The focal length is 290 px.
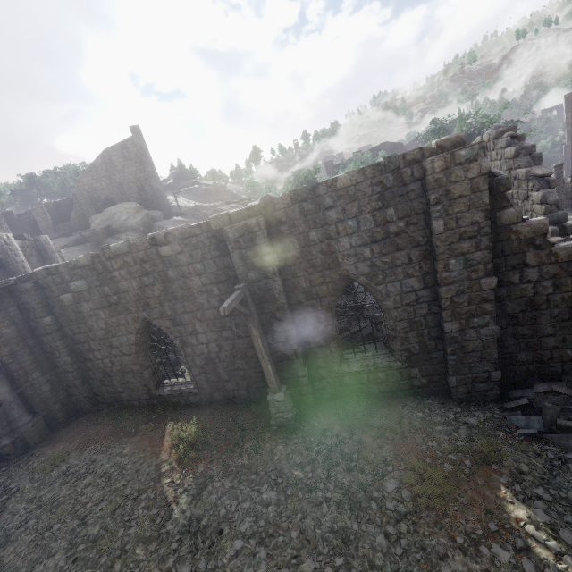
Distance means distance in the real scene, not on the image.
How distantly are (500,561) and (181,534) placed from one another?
6.47 metres

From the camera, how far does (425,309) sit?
827 cm

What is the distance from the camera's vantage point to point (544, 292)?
7.51 metres

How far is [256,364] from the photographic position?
10172 mm

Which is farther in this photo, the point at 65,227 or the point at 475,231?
the point at 65,227

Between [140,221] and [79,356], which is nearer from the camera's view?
[79,356]

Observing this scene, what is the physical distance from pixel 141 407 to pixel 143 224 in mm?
29278

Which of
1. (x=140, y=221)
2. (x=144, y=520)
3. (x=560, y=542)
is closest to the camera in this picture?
(x=560, y=542)

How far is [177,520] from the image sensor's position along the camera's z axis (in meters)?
6.98

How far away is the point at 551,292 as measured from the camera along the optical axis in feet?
24.5

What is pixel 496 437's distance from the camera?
24.0 feet

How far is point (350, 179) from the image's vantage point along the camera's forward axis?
751 cm

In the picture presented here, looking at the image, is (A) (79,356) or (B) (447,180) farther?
(A) (79,356)

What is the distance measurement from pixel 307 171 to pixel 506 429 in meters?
36.9

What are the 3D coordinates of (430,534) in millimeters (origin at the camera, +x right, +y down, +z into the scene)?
(2849, 4895, 5645)

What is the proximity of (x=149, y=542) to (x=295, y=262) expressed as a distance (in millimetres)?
7761

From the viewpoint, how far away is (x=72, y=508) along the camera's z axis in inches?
312

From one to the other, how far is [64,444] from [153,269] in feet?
24.8

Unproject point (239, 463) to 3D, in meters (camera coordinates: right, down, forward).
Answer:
(-1.32, 5.08, 8.19)

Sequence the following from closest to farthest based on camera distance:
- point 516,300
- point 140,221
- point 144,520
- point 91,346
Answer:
point 144,520, point 516,300, point 91,346, point 140,221

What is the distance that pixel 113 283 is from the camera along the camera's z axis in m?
10.3

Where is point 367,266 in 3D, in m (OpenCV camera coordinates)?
(2.35, -0.55, 8.21)

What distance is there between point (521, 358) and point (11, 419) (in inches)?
690
